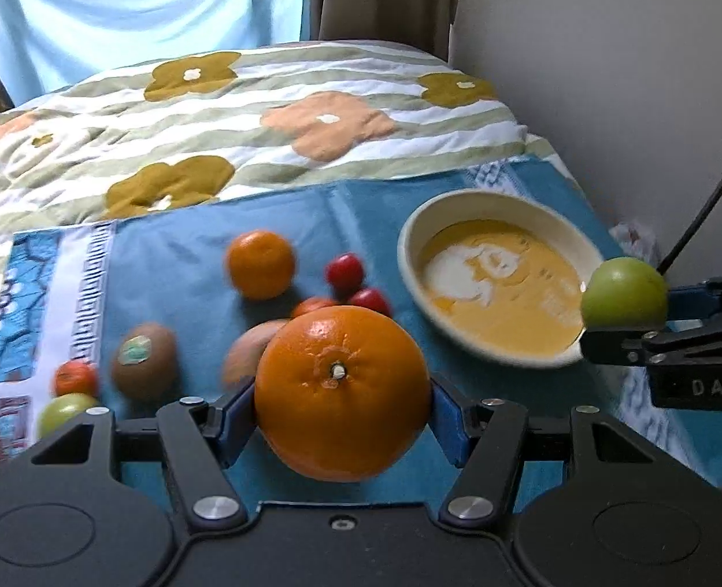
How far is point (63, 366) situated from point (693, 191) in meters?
1.046

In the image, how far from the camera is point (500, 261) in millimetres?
390

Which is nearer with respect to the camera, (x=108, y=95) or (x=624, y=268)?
(x=624, y=268)

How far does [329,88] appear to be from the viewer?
98.7 centimetres

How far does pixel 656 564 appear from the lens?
4.1 centimetres

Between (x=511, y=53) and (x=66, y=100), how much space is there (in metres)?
1.315

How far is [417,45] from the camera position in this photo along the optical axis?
141.0 centimetres

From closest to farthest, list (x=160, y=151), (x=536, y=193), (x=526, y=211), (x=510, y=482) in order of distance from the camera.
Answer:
(x=510, y=482) → (x=526, y=211) → (x=536, y=193) → (x=160, y=151)

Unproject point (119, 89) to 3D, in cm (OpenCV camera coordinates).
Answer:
(-67.6, -57.5, 97.7)

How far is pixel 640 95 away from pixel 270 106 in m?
0.860

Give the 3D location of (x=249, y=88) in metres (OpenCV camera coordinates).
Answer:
(-0.277, -0.515, 0.973)

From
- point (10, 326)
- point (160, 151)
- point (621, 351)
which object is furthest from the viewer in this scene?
point (160, 151)

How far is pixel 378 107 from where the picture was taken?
952mm

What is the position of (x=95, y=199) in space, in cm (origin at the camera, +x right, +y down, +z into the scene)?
(-51.1, -18.0, 70.3)

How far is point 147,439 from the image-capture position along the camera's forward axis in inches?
3.54

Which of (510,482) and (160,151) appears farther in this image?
(160,151)

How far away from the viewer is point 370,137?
87.1 centimetres

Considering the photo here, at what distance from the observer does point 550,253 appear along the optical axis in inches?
15.88

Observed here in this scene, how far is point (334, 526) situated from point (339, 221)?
0.370 metres

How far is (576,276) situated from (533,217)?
7.5 centimetres

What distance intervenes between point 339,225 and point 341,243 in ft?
0.075

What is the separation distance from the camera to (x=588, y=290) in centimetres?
19.5

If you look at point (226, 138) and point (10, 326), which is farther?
point (226, 138)
